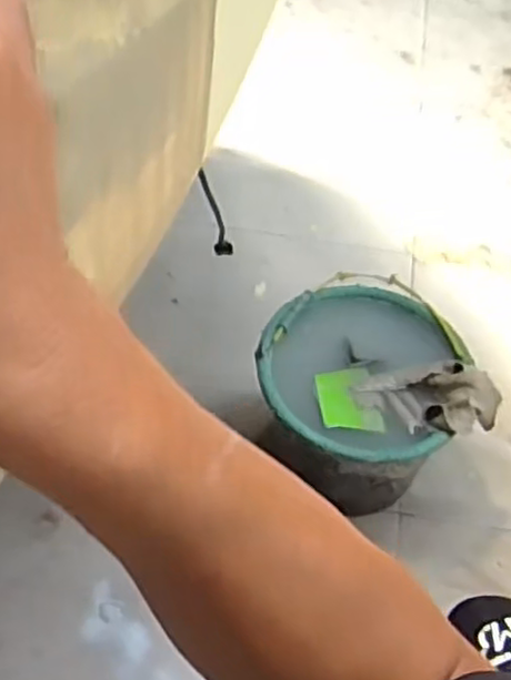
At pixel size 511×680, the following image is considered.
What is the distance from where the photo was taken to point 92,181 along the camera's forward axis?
391mm

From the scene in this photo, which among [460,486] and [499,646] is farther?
[460,486]

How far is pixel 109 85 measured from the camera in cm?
38.8

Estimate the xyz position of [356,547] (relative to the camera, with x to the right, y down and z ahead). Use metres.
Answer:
(0.037, 0.075, 0.275)

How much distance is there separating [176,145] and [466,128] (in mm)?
1594

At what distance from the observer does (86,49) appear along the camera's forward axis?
369 mm

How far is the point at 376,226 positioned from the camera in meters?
1.62

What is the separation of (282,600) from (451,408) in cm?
79.6

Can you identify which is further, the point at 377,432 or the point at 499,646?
the point at 377,432

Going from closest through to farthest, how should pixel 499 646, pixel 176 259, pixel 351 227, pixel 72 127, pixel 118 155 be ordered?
pixel 72 127
pixel 118 155
pixel 499 646
pixel 176 259
pixel 351 227

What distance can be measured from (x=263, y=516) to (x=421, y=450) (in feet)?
2.43

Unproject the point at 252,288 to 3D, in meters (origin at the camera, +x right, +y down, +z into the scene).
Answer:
(-0.003, -0.092, 1.462)

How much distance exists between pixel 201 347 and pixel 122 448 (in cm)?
123.0

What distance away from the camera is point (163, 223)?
50.2 centimetres

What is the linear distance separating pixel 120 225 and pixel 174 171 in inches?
3.29

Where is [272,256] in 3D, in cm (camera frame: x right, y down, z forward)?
(3.4, -15.2, 147.2)

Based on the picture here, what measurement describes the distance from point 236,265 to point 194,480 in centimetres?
125.5

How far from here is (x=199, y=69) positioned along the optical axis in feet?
1.65

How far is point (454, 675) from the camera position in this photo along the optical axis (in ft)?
0.93

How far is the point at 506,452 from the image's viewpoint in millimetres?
1163

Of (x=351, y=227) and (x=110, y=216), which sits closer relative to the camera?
(x=110, y=216)

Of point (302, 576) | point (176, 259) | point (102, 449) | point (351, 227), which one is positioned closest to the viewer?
point (102, 449)

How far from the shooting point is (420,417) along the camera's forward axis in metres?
0.98
